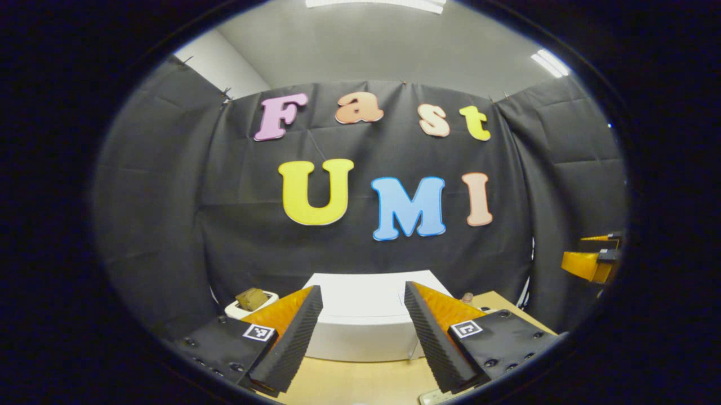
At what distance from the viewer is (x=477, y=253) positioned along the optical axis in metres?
0.787

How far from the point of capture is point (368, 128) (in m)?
0.847

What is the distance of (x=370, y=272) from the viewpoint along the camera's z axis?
77.3 centimetres

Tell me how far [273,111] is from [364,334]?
120.9 cm

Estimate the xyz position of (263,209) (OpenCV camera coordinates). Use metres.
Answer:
(-0.440, 0.018, 0.737)

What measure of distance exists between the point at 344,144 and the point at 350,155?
0.074 meters

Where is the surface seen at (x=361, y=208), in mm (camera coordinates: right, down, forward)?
(7, 12, 806)

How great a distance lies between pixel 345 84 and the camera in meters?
0.891

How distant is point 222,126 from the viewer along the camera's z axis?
746 millimetres

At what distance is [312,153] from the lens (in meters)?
0.823

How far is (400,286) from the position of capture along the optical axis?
19.27 inches

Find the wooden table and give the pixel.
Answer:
(360, 382)

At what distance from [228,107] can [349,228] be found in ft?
3.878

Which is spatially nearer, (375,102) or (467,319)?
(467,319)

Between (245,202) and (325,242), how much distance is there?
43.8 centimetres

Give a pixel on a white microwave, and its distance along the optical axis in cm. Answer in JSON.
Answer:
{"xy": [360, 329], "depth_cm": 31.3}

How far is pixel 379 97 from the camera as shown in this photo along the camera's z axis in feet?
2.853

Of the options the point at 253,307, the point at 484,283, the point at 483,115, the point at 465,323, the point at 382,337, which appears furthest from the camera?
the point at 483,115
